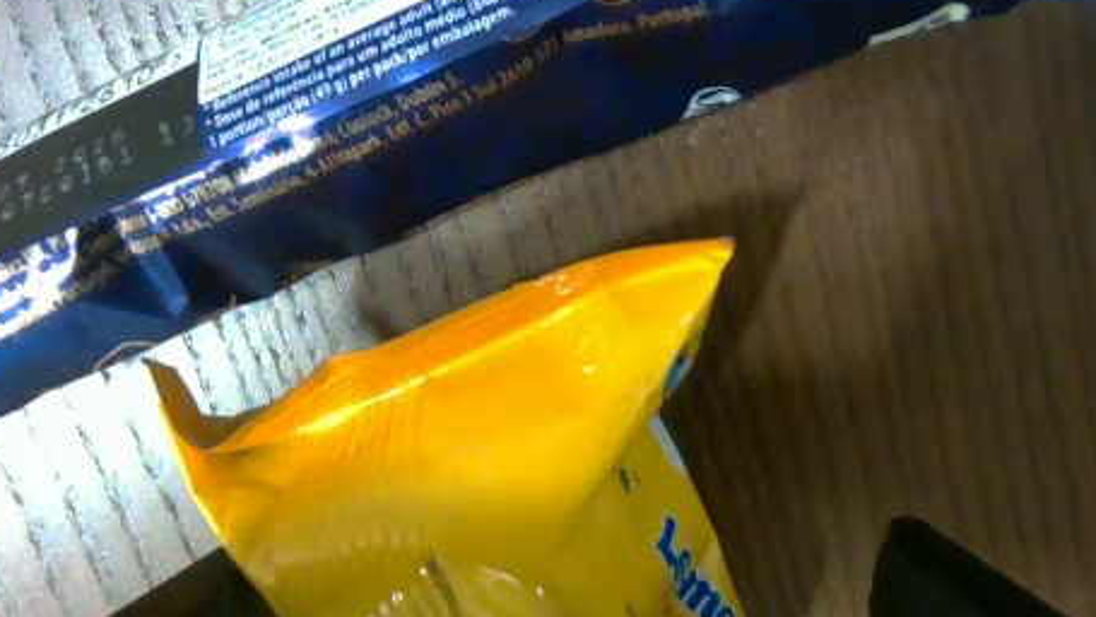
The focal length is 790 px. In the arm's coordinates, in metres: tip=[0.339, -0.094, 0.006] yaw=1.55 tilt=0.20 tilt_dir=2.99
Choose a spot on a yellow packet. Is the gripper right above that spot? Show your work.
Yellow packet: at (451, 502)
Going straight down, the gripper lands at: (580, 560)
Error right in the image: about -0.012 m
Error up in the image: about 0.018 m
Image right, in the arm's axes = (cos(yaw), sin(yaw)) = (cos(1.55), sin(1.55)) = (0.021, 1.000)
Image up, in the arm's axes = (-sin(yaw), cos(yaw)) = (-1.000, 0.021)
Move = error right * image right + error up * image up = -0.012 * (0.021, 1.000) + 0.018 * (-1.000, 0.021) = (-0.018, -0.012) m
Goal = tip + move = (0.339, -0.094) + (-0.018, -0.012) = (0.321, -0.106) m
Distance to move = sqrt((-0.018)^2 + (-0.012)^2) = 0.022 m
Lined up (within 0.02 m)? 0.022 >= 0.02, so no
